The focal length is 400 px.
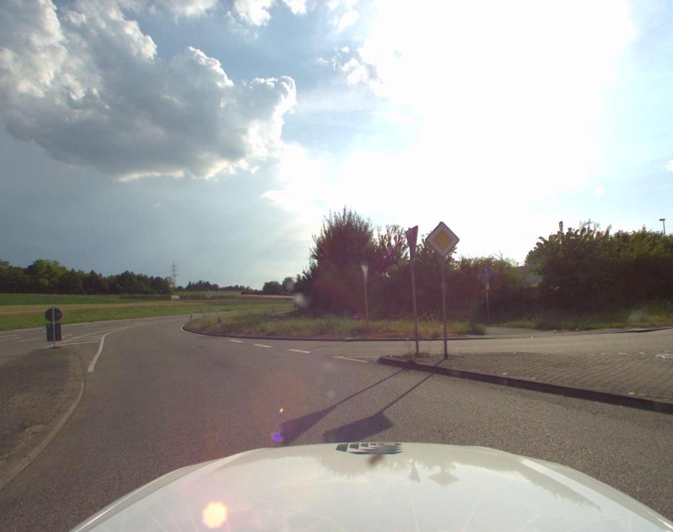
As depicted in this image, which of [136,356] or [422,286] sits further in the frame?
[422,286]

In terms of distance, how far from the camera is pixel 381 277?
27677 mm

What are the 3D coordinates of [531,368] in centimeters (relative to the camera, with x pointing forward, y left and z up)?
(710, -365, -188)

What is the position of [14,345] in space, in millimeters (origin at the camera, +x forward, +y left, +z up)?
(22613, 17302, -4332)

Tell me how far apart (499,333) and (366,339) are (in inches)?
214

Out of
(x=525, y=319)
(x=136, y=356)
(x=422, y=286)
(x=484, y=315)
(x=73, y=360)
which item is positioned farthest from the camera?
(x=422, y=286)

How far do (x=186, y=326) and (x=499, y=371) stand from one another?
30242 millimetres

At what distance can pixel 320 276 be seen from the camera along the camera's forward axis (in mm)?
34460

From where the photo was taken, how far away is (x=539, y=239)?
23.4 meters

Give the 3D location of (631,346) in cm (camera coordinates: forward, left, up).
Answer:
(987, -778, -208)

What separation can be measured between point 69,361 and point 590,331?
60.3 feet

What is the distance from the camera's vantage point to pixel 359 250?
33765 millimetres

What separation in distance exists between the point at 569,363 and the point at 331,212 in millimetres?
29391

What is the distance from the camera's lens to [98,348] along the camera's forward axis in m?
18.4

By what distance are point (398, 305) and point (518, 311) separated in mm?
7563

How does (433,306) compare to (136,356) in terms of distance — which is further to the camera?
(433,306)

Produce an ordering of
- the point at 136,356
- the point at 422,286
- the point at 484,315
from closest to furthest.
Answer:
the point at 136,356, the point at 484,315, the point at 422,286

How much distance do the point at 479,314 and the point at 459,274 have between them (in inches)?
110

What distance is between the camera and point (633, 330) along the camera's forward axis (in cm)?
1375

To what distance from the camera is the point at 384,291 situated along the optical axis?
26421mm

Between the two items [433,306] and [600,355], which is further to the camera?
[433,306]

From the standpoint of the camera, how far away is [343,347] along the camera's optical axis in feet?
44.5

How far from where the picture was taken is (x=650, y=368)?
681 cm
